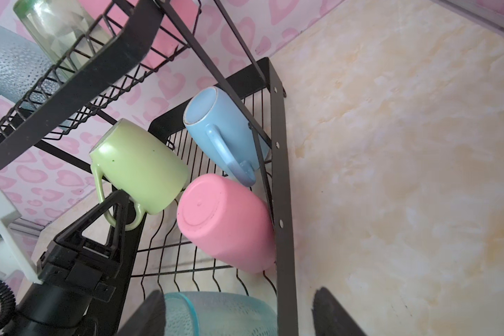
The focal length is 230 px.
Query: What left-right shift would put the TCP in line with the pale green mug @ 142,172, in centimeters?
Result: Left by 11.5 cm.
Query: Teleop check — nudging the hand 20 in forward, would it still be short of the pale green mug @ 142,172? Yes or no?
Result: No.
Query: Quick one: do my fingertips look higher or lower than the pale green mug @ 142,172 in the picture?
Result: Lower.
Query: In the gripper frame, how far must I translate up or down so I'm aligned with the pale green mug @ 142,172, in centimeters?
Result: Down by 4.2 cm.
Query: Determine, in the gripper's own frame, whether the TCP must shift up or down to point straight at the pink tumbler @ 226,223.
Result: Down.
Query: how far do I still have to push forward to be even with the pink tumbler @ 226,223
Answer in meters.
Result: ~0.096 m.
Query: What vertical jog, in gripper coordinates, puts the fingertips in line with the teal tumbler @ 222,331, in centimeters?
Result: Down by 7.7 cm.
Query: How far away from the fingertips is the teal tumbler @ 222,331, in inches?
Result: ~3.3 in.
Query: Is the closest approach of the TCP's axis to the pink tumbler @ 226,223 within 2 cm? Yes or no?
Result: No.
